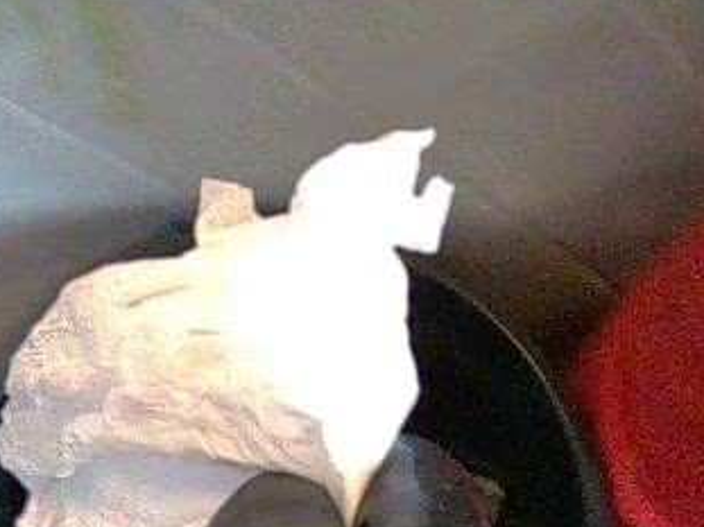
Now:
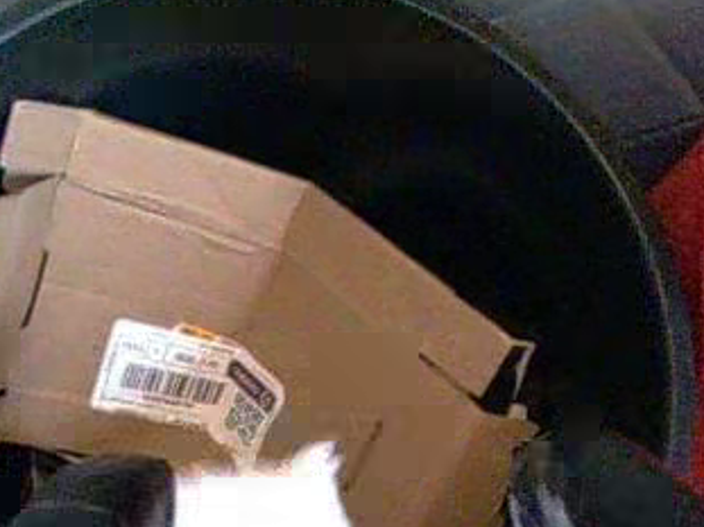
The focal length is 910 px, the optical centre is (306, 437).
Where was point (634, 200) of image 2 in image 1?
[554, 392]
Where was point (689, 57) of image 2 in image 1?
[597, 266]
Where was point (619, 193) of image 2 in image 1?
[542, 387]
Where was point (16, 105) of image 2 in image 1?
hidden
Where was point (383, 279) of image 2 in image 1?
hidden
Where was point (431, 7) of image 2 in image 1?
hidden
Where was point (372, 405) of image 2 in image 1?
out of view
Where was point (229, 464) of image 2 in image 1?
out of view
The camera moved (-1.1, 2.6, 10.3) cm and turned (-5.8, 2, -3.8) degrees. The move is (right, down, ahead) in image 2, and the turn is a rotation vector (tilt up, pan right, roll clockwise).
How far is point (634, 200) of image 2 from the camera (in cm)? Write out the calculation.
Match in image 1: (554, 392)
Lens distortion: small
Corrected for the turn = (554, 392) rotated by (5.8, -2, 3.8) degrees = (528, 315)
Disparity in y = 315 − 200 = 115 px
Pixels from centre = 315 − 437 = -122 px
Depth = (focal length × move down − pixels from centre × move ahead) ÷ disparity = (910 × 2.6 − (-122) × 10.3) ÷ 115 = (2366 − (-1256.6)) ÷ 115 = 3622.6 ÷ 115 = 31.5 cm
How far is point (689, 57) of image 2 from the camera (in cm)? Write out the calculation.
Match in image 1: (597, 266)
Lens distortion: small
Corrected for the turn = (597, 266) rotated by (5.8, -2, 3.8) degrees = (583, 190)
Disparity in y = 190 − 57 = 133 px
Pixels from centre = 190 − 437 = -247 px
Depth = (focal length × move down − pixels from centre × move ahead) ÷ disparity = (910 × 2.6 − (-247) × 10.3) ÷ 133 = (2366 − (-2544.1)) ÷ 133 = 4910.1 ÷ 133 = 36.9 cm
